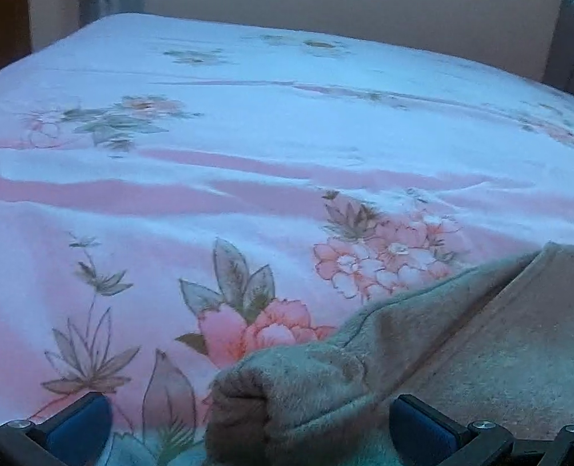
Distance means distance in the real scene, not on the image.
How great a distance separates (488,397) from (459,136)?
26.0 cm

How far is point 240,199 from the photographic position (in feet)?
0.635

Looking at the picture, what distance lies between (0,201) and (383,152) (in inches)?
8.70

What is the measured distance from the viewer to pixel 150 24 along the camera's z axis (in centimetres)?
70.8

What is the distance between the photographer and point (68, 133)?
0.240 metres

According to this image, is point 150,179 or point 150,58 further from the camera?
point 150,58

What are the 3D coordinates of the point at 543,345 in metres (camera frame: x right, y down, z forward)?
(0.100, 0.039, 0.140)

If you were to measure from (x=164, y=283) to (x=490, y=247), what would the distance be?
15.1 centimetres

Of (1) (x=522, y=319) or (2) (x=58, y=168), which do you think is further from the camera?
(2) (x=58, y=168)

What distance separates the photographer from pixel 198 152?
23.0 cm

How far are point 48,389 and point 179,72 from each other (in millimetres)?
360

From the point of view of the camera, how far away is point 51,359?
0.108 m

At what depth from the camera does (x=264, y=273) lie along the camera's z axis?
15.5 cm

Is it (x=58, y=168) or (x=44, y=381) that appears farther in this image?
(x=58, y=168)

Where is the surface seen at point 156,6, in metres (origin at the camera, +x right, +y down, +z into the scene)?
(-0.411, -0.776, 1.250)

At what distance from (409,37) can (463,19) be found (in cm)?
23.6

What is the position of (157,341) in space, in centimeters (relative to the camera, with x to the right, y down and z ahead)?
(-3.9, 3.3, 12.3)

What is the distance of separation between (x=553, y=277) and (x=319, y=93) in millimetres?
270

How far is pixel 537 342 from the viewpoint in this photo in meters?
0.141

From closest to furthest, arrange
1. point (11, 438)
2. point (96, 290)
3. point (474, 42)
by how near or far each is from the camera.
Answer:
point (11, 438)
point (96, 290)
point (474, 42)

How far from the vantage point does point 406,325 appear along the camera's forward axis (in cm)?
14.1

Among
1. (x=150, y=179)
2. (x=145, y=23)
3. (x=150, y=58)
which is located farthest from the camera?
(x=145, y=23)

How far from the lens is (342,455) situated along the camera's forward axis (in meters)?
0.105
